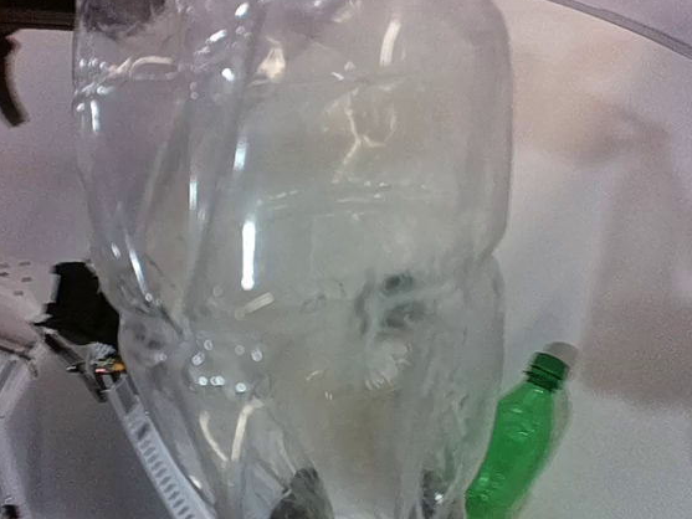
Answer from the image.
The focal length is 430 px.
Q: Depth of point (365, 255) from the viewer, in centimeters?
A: 29.6 cm.
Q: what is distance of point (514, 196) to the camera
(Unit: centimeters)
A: 39.6 cm.
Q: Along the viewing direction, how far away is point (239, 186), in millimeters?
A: 278 mm.
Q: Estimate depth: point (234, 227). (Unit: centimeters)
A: 27.4 cm.
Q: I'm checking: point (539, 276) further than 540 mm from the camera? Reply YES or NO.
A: NO.
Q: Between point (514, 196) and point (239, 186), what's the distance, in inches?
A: 10.5 in.
